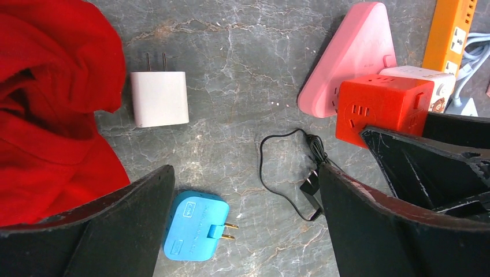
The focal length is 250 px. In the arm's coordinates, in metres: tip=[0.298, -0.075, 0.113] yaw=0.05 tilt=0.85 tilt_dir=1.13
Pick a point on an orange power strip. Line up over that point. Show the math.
Orange power strip: pixel (451, 28)
Where the gripper would land: (195, 143)
Gap right in the picture ≈ 0.378 m
Gap up in the picture ≈ 0.142 m
Picture right, in the arm's axes = (cos(yaw), sin(yaw)) = (cos(0.05), sin(0.05)) = (0.999, 0.050)
Picture up, in the arm's axes = (-sin(yaw), cos(yaw)) = (-0.050, 0.999)
Move = gap right * picture right + gap up * picture up = 0.378 * (0.999, 0.050) + 0.142 * (-0.050, 0.999) = (0.371, 0.161) m
Goal = tip + move = (0.298, -0.075) + (0.371, 0.161) = (0.669, 0.086) m
Length of the move = sqrt(0.371^2 + 0.161^2) = 0.404 m
Lined up before the move (within 0.02 m)? 0.404 >= 0.02, so no
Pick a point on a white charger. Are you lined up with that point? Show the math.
White charger: pixel (160, 108)
Where the gripper would land: (195, 143)
Gap right in the picture ≈ -0.034 m
Gap up in the picture ≈ 0.035 m
Picture right, in the arm's axes = (cos(yaw), sin(yaw)) = (cos(0.05), sin(0.05)) = (0.999, 0.050)
Picture up, in the arm's axes = (-sin(yaw), cos(yaw)) = (-0.050, 0.999)
Move = gap right * picture right + gap up * picture up = -0.034 * (0.999, 0.050) + 0.035 * (-0.050, 0.999) = (-0.036, 0.033) m
Goal = tip + move = (0.298, -0.075) + (-0.036, 0.033) = (0.262, -0.042) m
Length of the move = sqrt((-0.036)^2 + 0.033^2) = 0.049 m
Lined up (within 0.02 m)? 0.049 >= 0.02, so no
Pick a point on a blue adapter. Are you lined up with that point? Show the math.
Blue adapter: pixel (199, 210)
Where the gripper would land: (195, 143)
Gap right in the picture ≈ -0.003 m
Gap up in the picture ≈ -0.063 m
Picture right, in the arm's axes = (cos(yaw), sin(yaw)) = (cos(0.05), sin(0.05)) = (0.999, 0.050)
Picture up, in the arm's axes = (-sin(yaw), cos(yaw)) = (-0.050, 0.999)
Move = gap right * picture right + gap up * picture up = -0.003 * (0.999, 0.050) + (-0.063) * (-0.050, 0.999) = (0.000, -0.063) m
Goal = tip + move = (0.298, -0.075) + (0.000, -0.063) = (0.298, -0.138) m
Length of the move = sqrt(0.000^2 + (-0.063)^2) = 0.063 m
Lined up (within 0.02 m)? 0.063 >= 0.02, so no
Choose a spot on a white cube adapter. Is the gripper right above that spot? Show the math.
White cube adapter: pixel (443, 79)
Where the gripper would land: (195, 143)
Gap right in the picture ≈ 0.236 m
Gap up in the picture ≈ 0.061 m
Picture right, in the arm's axes = (cos(yaw), sin(yaw)) = (cos(0.05), sin(0.05)) = (0.999, 0.050)
Picture up, in the arm's axes = (-sin(yaw), cos(yaw)) = (-0.050, 0.999)
Move = gap right * picture right + gap up * picture up = 0.236 * (0.999, 0.050) + 0.061 * (-0.050, 0.999) = (0.233, 0.073) m
Goal = tip + move = (0.298, -0.075) + (0.233, 0.073) = (0.531, -0.002) m
Length of the move = sqrt(0.233^2 + 0.073^2) = 0.244 m
Lined up (within 0.02 m)? 0.244 >= 0.02, so no
